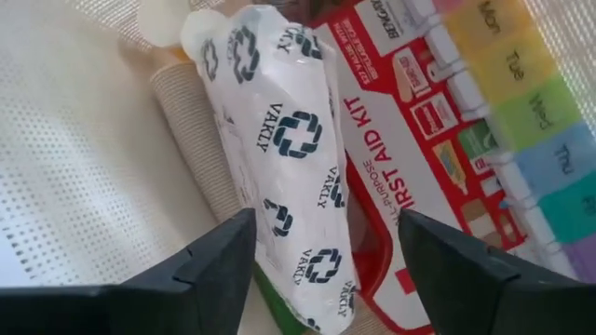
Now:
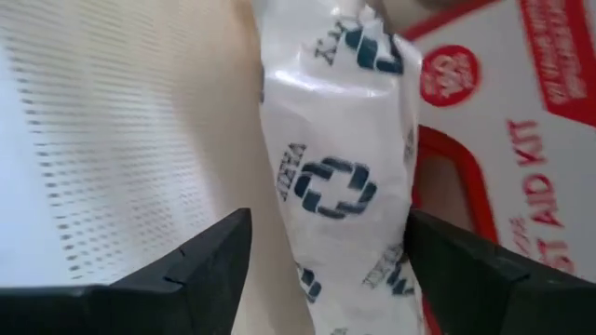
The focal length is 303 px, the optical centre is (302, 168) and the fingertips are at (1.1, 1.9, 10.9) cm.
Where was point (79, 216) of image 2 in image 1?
[24, 228]
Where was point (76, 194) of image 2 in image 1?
[16, 210]
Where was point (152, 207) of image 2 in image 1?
[86, 218]
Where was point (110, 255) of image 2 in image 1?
[59, 260]
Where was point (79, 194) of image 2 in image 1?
[19, 209]
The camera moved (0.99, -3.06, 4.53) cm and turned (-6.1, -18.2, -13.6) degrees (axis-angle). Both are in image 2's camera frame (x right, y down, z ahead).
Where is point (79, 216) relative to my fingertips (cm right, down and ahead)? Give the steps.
Same point in image 1: (24, 228)
Lens distortion: small
With the camera's turn undone = (24, 228) rotated by (6.1, 18.2, 13.6) degrees = (164, 143)
Parallax in x = 164 - 79 = 85 px
Pixels from centre = 164 - 302 = -138 px
Depth = (focal length · move right - pixels from centre · move ahead) / parallax = (303 · 0.99 - (-138) · 4.53) / 85 = (299.97 - (-625.14)) / 85 = 925.11 / 85 = 10.9 cm
Right of the camera = (x - centre x) · depth / focal length = (79 - 302) · 10.9 / 303 = -8.0 cm
Down from the camera = (y - centre y) · depth / focal length = (216 - 168) · 10.9 / 303 = 1.7 cm
From the fingertips = (right, down, depth) - fingertips = (-8.0, 1.7, 10.9) - (1.1, 1.9, 10.9) = (-9.1, -0.2, 0.0) cm
Is that point where the fingertips would close? no
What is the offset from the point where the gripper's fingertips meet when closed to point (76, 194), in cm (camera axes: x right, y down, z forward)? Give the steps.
Same point in image 1: (16, 210)
Lens distortion: small
With the camera's turn undone = (16, 210) rotated by (6.1, 18.2, 13.6) degrees = (161, 128)
Parallax in x = 161 - 76 = 85 px
Pixels from centre = 161 - 302 = -141 px
Depth = (focal length · move right - pixels from centre · move ahead) / parallax = (303 · 0.99 - (-141) · 4.53) / 85 = (299.97 - (-638.73)) / 85 = 938.7 / 85 = 11.0 cm
Right of the camera = (x - centre x) · depth / focal length = (76 - 302) · 11.0 / 303 = -8.2 cm
Down from the camera = (y - centre y) · depth / focal length = (194 - 168) · 11.0 / 303 = 0.9 cm
From the fingertips = (right, down, depth) - fingertips = (-8.2, 0.9, 11.0) - (1.1, 1.9, 10.9) = (-9.3, -1.0, 0.1) cm
Is that point where the fingertips would close? no
